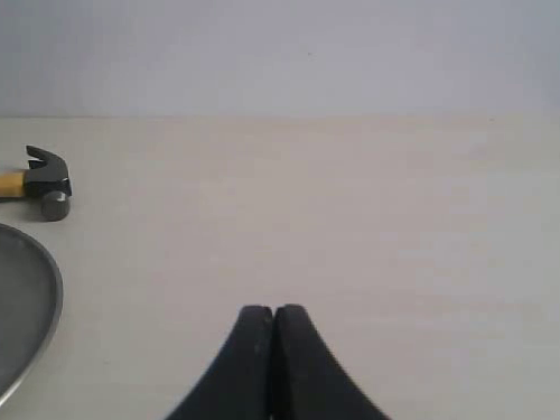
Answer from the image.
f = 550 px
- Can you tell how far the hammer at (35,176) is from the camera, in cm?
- approximately 51.8 centimeters
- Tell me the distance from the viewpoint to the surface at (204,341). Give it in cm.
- approximately 38.2 centimeters
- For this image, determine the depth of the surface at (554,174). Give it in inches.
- approximately 23.3 inches
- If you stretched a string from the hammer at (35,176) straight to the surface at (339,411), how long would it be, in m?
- approximately 0.504 meters
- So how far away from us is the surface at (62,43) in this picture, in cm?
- approximately 63.8 centimeters
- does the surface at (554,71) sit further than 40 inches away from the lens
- no
